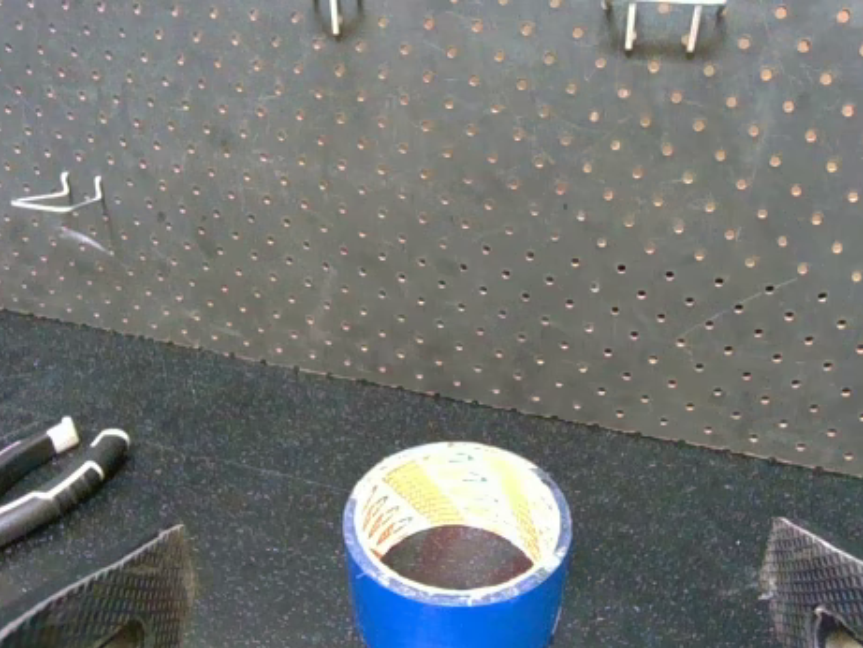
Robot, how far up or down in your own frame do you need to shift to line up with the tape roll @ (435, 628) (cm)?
down: 12.4
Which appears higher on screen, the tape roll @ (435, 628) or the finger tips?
the finger tips
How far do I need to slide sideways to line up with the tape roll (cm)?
left: 1.8
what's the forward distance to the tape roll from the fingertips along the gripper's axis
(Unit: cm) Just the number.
7.4
